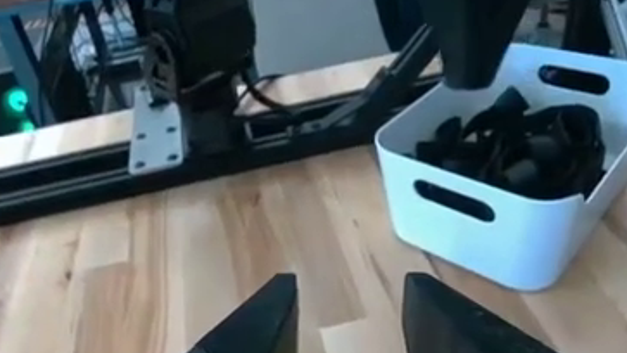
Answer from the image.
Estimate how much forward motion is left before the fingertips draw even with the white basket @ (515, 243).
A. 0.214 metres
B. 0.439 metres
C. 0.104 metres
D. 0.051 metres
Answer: A. 0.214 metres
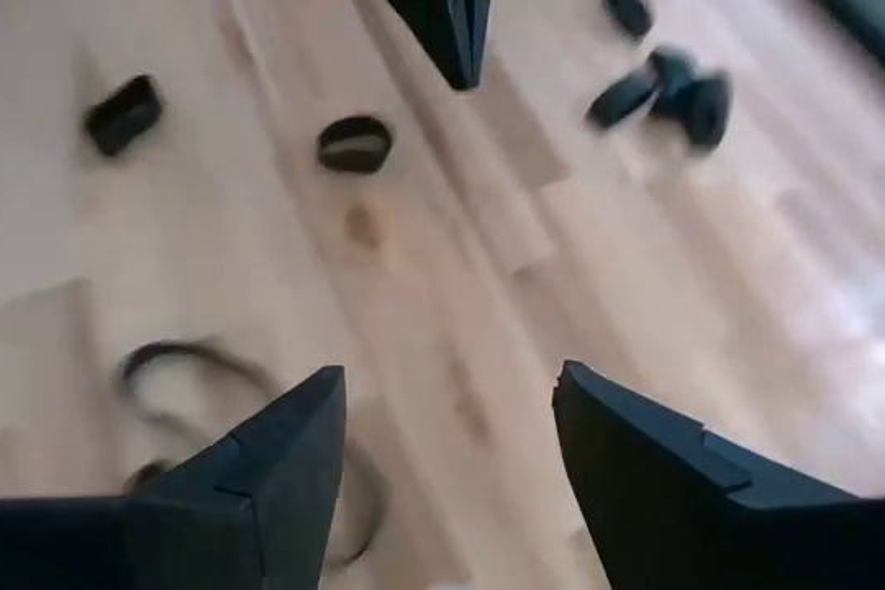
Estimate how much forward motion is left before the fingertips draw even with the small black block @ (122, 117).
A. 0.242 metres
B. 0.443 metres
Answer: A. 0.242 metres
